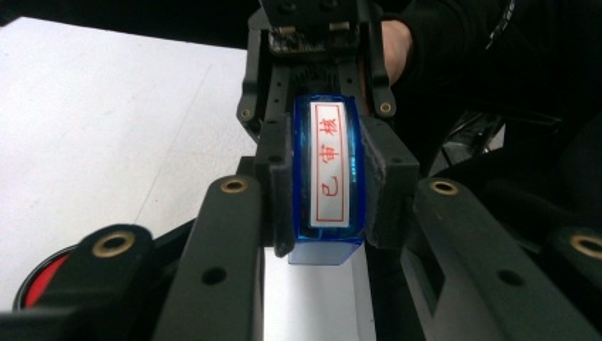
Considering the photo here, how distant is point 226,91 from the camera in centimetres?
41.0

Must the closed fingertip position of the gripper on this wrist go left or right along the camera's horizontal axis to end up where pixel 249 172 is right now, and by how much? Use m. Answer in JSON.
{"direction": "left", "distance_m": 0.020}

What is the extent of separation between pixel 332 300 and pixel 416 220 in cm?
18.3

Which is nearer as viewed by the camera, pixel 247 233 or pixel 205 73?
pixel 247 233

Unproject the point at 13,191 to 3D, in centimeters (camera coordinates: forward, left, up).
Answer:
(26.6, 25.0, -1.8)

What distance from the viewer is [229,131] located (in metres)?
0.357

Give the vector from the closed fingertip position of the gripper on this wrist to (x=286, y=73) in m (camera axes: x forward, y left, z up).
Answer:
(0.065, 0.013, 0.050)

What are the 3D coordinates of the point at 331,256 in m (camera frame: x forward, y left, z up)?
(0.110, -0.011, -0.031)

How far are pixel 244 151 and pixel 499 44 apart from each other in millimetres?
292

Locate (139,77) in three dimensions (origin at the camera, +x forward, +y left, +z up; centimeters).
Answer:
(40.4, 21.3, 12.3)

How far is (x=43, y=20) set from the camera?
0.469m

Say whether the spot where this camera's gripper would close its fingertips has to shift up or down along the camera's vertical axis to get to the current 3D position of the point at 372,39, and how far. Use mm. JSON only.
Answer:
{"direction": "up", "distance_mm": 69}

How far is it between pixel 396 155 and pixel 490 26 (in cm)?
31.9

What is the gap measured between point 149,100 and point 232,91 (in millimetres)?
102

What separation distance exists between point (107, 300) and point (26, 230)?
27.1 cm

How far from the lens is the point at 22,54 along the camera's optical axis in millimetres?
404

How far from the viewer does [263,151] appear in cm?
8.8

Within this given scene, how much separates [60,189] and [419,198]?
0.313m

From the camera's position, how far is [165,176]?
0.299m

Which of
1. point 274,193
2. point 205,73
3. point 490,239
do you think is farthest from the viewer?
point 205,73

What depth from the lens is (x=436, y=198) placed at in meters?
0.074

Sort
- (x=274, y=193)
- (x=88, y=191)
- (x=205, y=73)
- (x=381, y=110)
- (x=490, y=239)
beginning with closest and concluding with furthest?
1. (x=490, y=239)
2. (x=274, y=193)
3. (x=381, y=110)
4. (x=88, y=191)
5. (x=205, y=73)

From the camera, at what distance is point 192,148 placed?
0.330 metres

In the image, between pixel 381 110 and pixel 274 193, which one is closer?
pixel 274 193

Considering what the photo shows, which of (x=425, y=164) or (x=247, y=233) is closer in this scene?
(x=247, y=233)

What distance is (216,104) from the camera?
0.388 m

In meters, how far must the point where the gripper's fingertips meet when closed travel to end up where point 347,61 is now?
0.087
